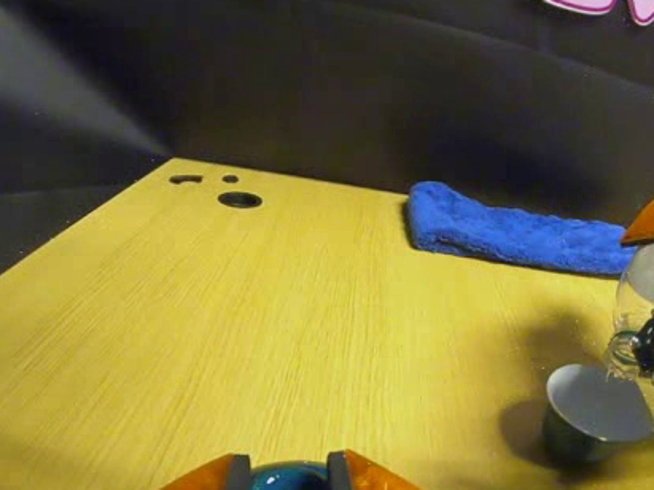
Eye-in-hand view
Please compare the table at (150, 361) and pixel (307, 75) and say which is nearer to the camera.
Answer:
the table at (150, 361)
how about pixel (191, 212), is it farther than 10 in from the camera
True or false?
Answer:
true
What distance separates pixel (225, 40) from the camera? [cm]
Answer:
roughly 58.1 cm
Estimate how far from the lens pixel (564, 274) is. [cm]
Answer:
roughly 55.3 cm
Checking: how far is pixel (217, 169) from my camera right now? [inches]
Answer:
roughly 27.8 in
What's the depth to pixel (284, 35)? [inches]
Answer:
roughly 22.7 in
